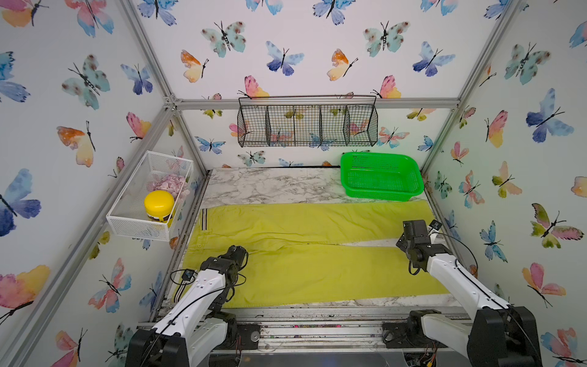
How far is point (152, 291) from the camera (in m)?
0.859
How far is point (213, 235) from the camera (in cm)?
96.9
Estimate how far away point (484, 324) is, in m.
0.409
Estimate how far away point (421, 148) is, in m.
1.165
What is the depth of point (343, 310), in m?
0.825
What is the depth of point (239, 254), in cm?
71.6
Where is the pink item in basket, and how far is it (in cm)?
(177, 185), 70.1 cm
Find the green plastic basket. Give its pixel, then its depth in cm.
(382, 176), 121.5 cm
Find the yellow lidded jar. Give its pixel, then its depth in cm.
(159, 205), 64.2 cm
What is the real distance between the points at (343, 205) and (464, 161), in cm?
53.7
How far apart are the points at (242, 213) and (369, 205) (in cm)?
59.5
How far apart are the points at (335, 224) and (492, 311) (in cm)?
64.1
